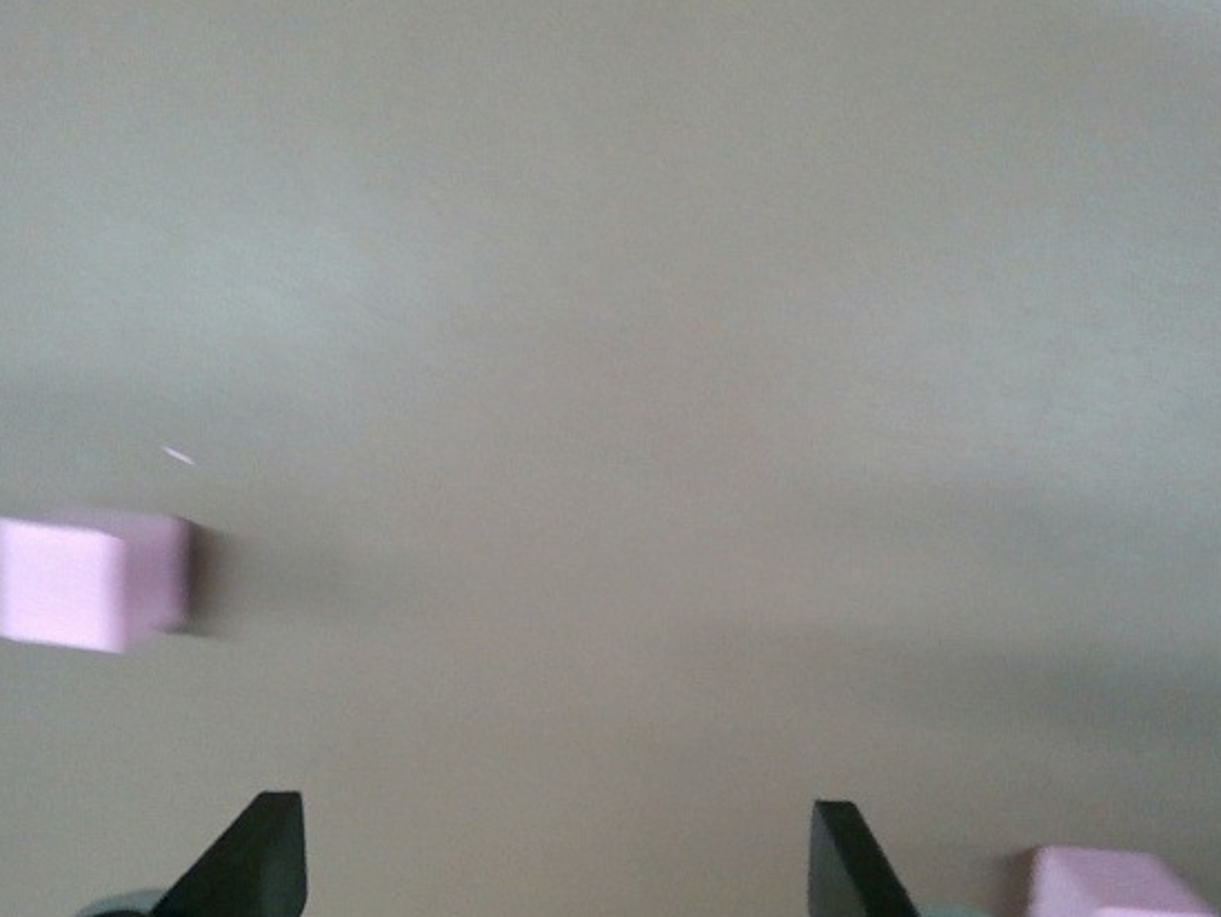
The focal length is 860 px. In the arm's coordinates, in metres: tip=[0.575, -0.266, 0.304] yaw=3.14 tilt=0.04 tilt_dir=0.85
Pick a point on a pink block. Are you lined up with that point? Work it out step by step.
Pink block: at (1102, 902)
Going straight down, the gripper lands at: (609, 564)
Error right in the picture ≈ 0.243 m
Error up in the picture ≈ -0.165 m
Picture right, in the arm's axes = (cos(yaw), sin(yaw)) = (cos(3.14), sin(3.14)) = (-1.000, 0.002)
Picture up, in the arm's axes = (-sin(yaw), cos(yaw)) = (-0.002, -1.000)
Move = error right * picture right + error up * picture up = 0.243 * (-1.000, 0.002) + (-0.165) * (-0.002, -1.000) = (-0.243, 0.165) m
New position = tip + move = (0.575, -0.266) + (-0.243, 0.165) = (0.332, -0.101) m
Length of the move = sqrt((-0.243)^2 + 0.165^2) = 0.294 m
Lined up (within 0.02 m)? 0.294 >= 0.02, so no
